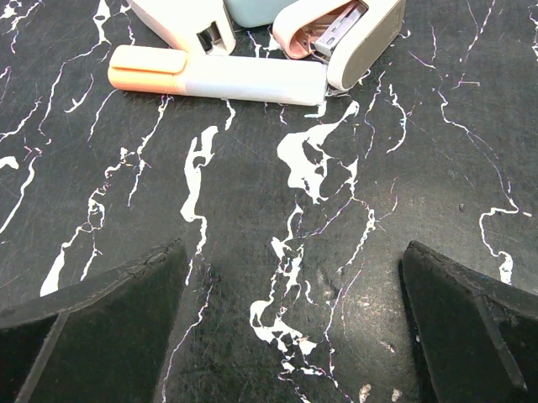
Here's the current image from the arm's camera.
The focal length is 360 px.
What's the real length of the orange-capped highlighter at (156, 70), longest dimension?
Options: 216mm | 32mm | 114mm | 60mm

114mm

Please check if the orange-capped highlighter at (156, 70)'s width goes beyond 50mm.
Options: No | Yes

No

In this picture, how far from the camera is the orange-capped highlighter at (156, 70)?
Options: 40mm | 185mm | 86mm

185mm

